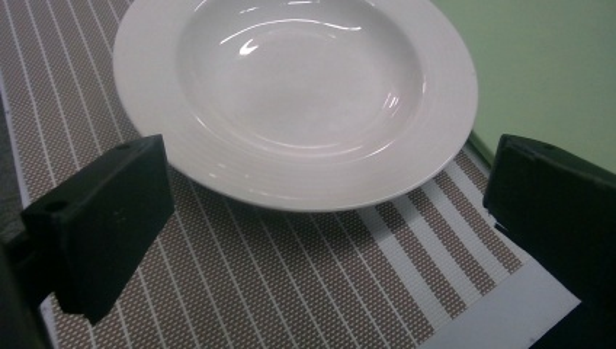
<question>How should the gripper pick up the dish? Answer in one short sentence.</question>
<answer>Grip it gently by the rim and keep it level while lifting.</answer>
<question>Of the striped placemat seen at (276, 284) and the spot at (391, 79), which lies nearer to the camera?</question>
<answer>striped placemat seen at (276, 284)</answer>
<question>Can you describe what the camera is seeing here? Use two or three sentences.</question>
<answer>An empty white dish with a wide rim is on a brown and white striped mat. A plain pale green surface is visible at the upper right. Two dark gripper fingers reach in from the left and right sides.</answer>
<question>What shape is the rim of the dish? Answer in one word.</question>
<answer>Round</answer>
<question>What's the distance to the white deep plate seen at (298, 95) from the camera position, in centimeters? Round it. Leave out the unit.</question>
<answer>21</answer>
